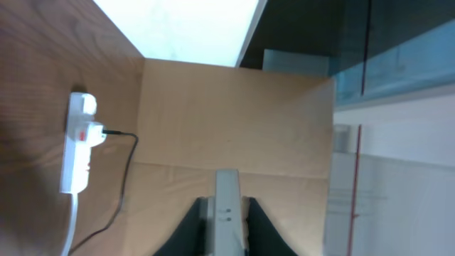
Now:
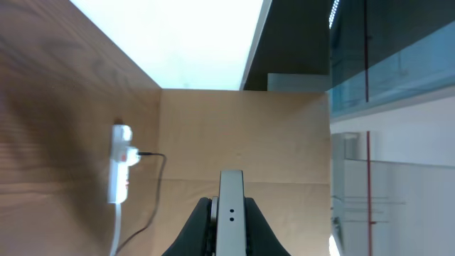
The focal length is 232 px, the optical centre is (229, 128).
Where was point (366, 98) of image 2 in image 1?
[361, 91]
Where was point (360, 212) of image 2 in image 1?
[343, 205]
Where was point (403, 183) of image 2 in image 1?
[389, 179]
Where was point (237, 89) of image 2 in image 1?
[233, 65]
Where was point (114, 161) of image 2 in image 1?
[69, 140]
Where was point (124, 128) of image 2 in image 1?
[85, 97]
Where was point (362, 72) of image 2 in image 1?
[360, 63]
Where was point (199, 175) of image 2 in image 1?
[183, 161]
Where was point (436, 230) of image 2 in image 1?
[416, 227]
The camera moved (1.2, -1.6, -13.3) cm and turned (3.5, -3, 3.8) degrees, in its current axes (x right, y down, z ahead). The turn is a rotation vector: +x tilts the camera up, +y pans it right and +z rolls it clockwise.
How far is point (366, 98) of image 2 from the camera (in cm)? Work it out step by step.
Same point in image 1: (361, 91)
Lens distortion: small
With the camera's turn undone = (361, 91) rotated by (-3.5, 3, -3.8) degrees = (374, 95)
Parallax in x = 374 − 366 = 8 px, too small to triangulate
Estimated depth ≈ 295.2 cm
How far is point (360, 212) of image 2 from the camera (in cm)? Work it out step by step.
Same point in image 1: (343, 205)
Lens distortion: small
With the camera's turn undone = (343, 205) rotated by (-3.5, 3, -3.8) degrees = (367, 215)
Parallax in x = 367 − 360 = 7 px, too small to triangulate
Estimated depth ≈ 282.2 cm
